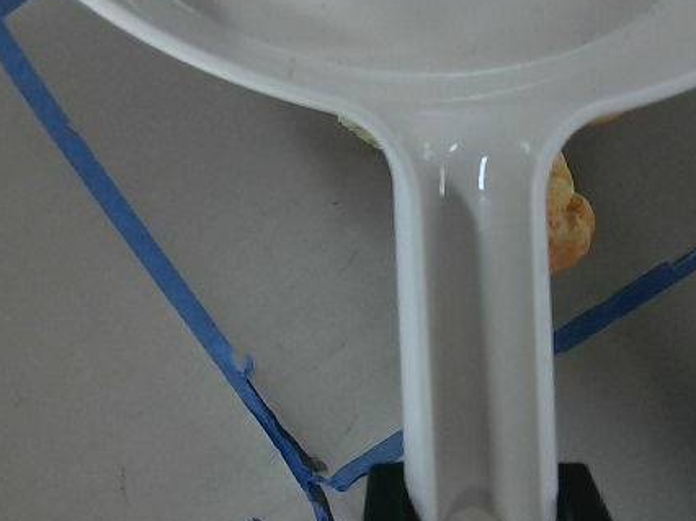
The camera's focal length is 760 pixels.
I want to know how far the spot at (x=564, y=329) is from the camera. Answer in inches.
Somewhere near 12.3in.

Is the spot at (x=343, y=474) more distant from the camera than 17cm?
Yes.

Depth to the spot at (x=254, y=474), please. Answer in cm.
Roughly 33.2cm.

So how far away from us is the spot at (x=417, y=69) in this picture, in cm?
That's 20.2cm.

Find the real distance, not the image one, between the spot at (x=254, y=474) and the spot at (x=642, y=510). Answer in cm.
That's roughly 16.9cm.

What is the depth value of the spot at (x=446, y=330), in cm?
Roughly 14.8cm.

